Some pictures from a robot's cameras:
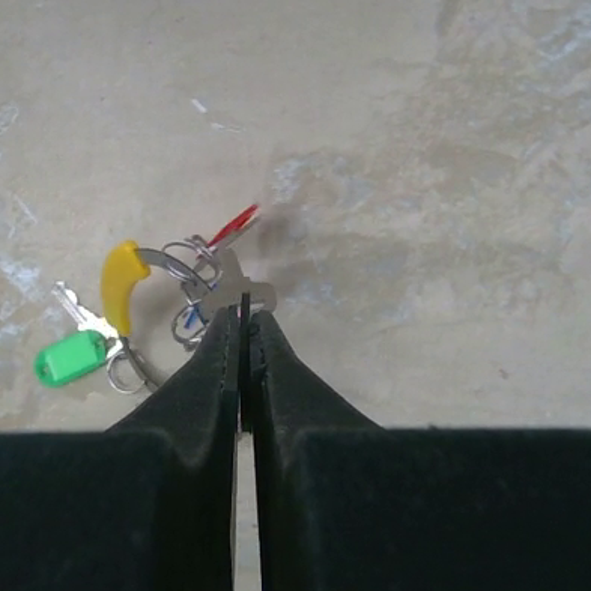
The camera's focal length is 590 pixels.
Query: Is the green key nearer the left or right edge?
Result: Left.
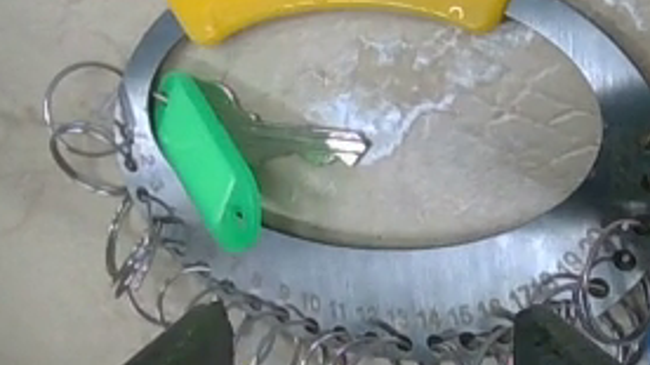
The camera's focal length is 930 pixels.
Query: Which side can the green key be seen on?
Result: Left.
